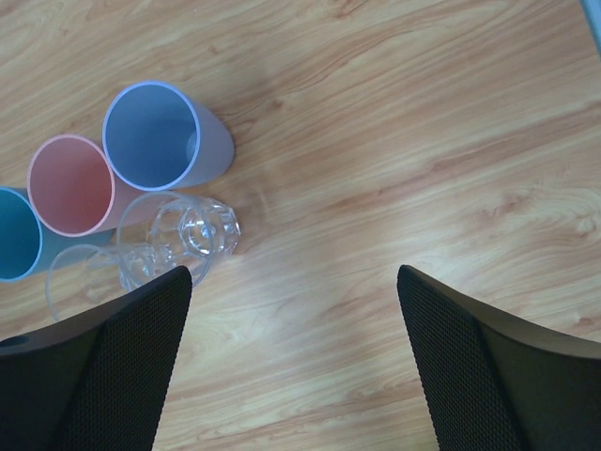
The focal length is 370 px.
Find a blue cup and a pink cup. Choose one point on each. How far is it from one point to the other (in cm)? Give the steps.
Blue cup: at (30, 246), depth ≈ 33.8 cm
Pink cup: at (78, 197), depth ≈ 31.8 cm
Difference across the image ≈ 7.3 cm
Depth difference = 33.8 − 31.8 = 2.0 cm
Straight-line distance = √(difference across the image² + depth difference²) = √(7.3² + 2.0²) = 7.6 cm
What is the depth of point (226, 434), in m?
0.39
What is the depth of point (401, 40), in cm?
32.0
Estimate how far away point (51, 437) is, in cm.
6.9
